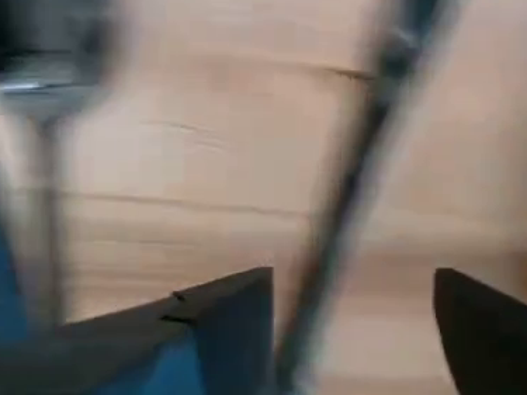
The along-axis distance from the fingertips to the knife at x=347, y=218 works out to 58 millimeters.
